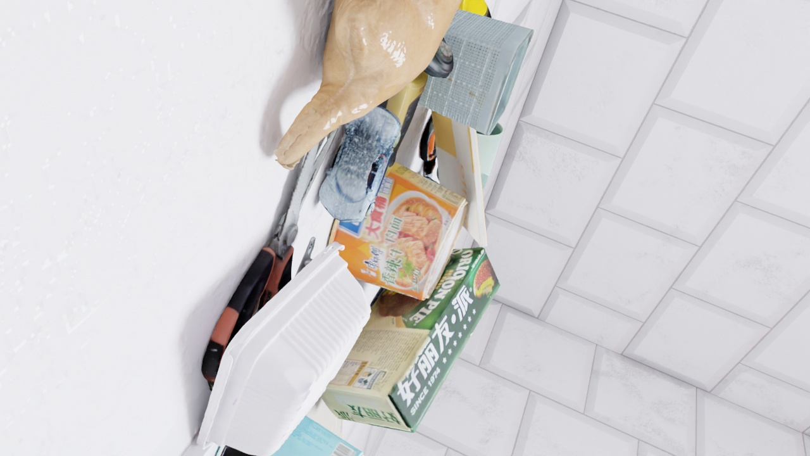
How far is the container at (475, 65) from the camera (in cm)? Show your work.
Edge pixels: (497, 19), (456, 121)
Physical size across the line of sight: about 10.8 cm
Size in pixels = sqrt((497 - 456)^2 + (121 - 19)^2) = 110 px
Focal length: about 580 px
Distance from the camera = focal length * physical size / size in pixels = 580 * 10.8 / 110 = 56.9 cm
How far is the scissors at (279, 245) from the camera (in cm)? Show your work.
Edge pixels: (337, 132), (207, 382)
Physical size across the line of sight: about 22.2 cm
Size in pixels = sqrt((337 - 207)^2 + (382 - 132)^2) = 282 px
Distance from the camera = focal length * physical size / size in pixels = 580 * 22.2 / 282 = 45.7 cm
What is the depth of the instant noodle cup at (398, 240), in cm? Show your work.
Edge pixels: (423, 175), (369, 283)
Physical size across the line of sight: about 13.3 cm
Size in pixels = sqrt((423 - 369)^2 + (283 - 175)^2) = 121 px
Distance from the camera = focal length * physical size / size in pixels = 580 * 13.3 / 121 = 63.8 cm
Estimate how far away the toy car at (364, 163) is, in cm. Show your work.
Edge pixels: (381, 107), (337, 219)
Physical size across the line of sight: about 10.4 cm
Size in pixels = sqrt((381 - 337)^2 + (219 - 107)^2) = 120 px
Distance from the camera = focal length * physical size / size in pixels = 580 * 10.4 / 120 = 50.3 cm
